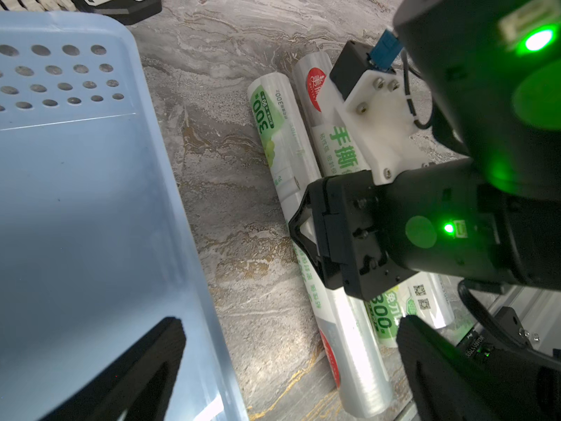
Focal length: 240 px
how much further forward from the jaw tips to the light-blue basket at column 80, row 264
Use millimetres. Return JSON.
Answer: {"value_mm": 78}
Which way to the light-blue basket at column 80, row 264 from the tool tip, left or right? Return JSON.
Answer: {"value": "left"}
